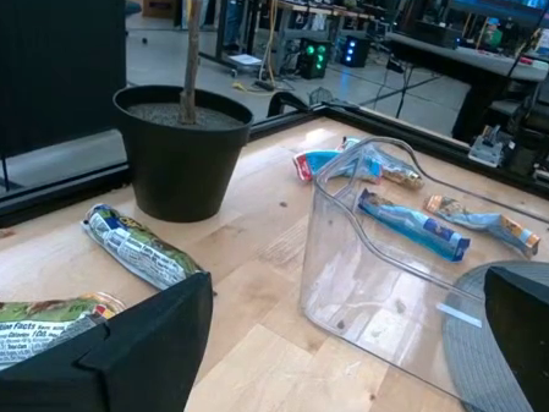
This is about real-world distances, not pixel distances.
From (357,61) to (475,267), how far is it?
5.637m

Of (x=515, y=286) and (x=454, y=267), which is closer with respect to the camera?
(x=515, y=286)

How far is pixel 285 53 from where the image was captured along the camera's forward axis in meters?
4.882

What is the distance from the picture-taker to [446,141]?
29.64 inches

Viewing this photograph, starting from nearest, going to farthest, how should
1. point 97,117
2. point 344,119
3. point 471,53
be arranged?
point 344,119, point 471,53, point 97,117

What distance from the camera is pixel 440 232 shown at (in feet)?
1.338

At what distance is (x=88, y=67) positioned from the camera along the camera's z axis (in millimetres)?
2345

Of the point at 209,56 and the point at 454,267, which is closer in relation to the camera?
the point at 454,267

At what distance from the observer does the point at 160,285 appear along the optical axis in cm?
30.5

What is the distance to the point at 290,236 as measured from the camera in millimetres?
404

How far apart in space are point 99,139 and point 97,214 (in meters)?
2.574

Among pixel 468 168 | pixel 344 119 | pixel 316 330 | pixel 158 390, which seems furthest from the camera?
pixel 344 119

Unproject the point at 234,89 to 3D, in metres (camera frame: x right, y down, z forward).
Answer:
(-0.394, -1.157, 4.024)

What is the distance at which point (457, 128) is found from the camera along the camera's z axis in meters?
1.131

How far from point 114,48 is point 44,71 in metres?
0.487

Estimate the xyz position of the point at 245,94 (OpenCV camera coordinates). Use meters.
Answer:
(-0.279, -1.088, 3.942)

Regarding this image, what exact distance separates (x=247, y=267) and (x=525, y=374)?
281 mm

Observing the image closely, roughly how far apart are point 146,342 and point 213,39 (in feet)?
17.367

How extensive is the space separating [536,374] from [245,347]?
219mm

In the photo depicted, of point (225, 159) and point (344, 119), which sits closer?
point (225, 159)

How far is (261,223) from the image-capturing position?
41.8 centimetres

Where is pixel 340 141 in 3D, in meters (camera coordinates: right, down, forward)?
(0.114, -0.111, 0.678)

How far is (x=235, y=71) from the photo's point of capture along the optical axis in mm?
4653
